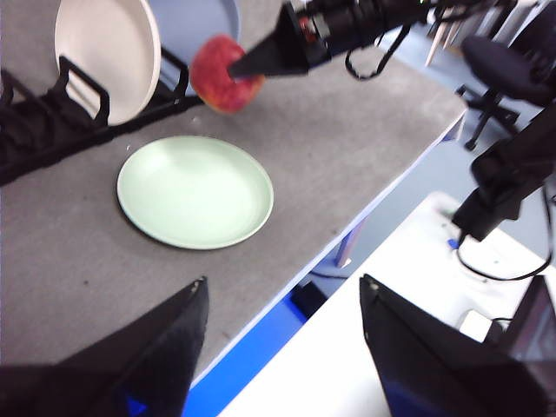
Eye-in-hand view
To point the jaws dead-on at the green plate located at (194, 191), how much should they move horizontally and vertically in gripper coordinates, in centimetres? left: 12.4; down: 9.5
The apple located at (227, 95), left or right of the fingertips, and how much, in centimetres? left: 7.0
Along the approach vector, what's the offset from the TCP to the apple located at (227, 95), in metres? 0.385
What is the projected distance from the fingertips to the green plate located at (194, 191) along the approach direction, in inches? 16.0
